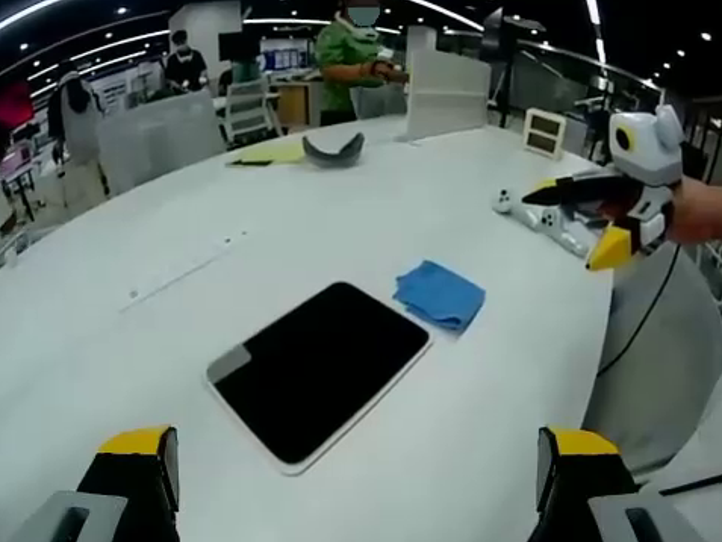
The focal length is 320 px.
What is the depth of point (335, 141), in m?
1.061
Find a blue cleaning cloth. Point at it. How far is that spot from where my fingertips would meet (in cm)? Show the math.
Where the fingertips would meet: at (343, 416), depth ≈ 12.4 cm
Blue cleaning cloth: at (438, 297), depth ≈ 42.9 cm
Forward = object depth − fingertip depth = 42.9 − 12.4 = 30.5 cm
Right of the fingertips ≈ 12.3 cm
Down from the fingertips ≈ -4.3 cm
Straight-line distance = √(forward² + right² + down²) = √(30.5² + 12.3² + (-4.3)²) = 33.2 cm
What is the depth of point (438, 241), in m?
0.557
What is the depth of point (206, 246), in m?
0.547
